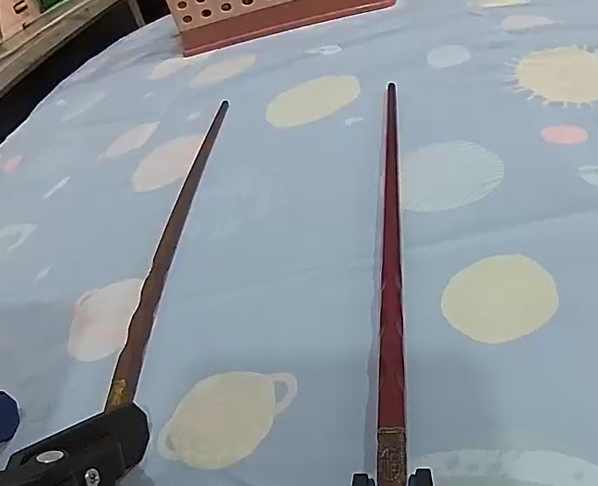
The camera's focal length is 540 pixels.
Seen from the camera, the red chopstick at (389, 296) lies at a depth of 6.4 in.
Point (312, 468) lies at roughly 5.2 in from the camera.
Point (323, 182) is at a depth of 9.0 in.
From the lens, point (405, 235) is about 7.4 in away.
As far as I can tell, point (506, 138) is 8.4 in from the camera.
